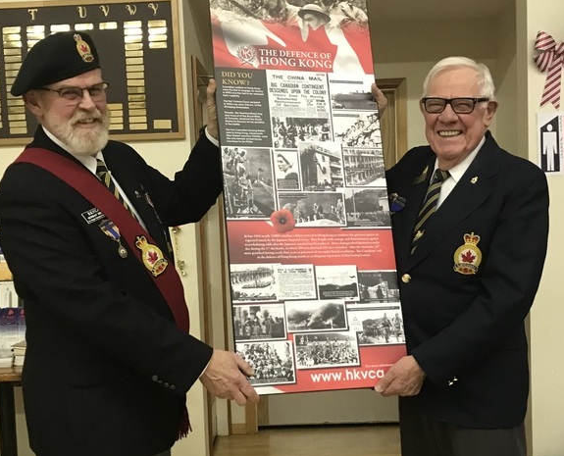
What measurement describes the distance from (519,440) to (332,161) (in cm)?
89

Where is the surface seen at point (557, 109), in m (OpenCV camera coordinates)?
(1.19, -0.51, 2.43)

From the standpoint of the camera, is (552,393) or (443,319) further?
(552,393)

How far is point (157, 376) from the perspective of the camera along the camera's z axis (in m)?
1.31

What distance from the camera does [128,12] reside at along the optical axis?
7.89 ft

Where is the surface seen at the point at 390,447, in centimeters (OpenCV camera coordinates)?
(62, 126, 324)

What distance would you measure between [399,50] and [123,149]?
7.39 feet

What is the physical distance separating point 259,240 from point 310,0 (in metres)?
0.69

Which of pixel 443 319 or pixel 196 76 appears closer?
pixel 443 319

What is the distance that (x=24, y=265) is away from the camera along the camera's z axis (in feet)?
4.19

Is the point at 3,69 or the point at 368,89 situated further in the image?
the point at 3,69

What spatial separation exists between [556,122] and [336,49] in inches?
52.8

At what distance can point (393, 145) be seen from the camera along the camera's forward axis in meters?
3.45

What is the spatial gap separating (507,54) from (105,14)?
2145 mm

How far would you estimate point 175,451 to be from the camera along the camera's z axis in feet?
8.41

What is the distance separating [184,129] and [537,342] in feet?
5.93

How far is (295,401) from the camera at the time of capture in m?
3.66

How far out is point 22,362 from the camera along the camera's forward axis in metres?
2.12

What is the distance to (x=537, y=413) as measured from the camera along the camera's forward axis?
98.6 inches

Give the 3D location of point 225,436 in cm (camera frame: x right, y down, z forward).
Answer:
(-35, 129, 348)

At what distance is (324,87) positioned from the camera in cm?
154
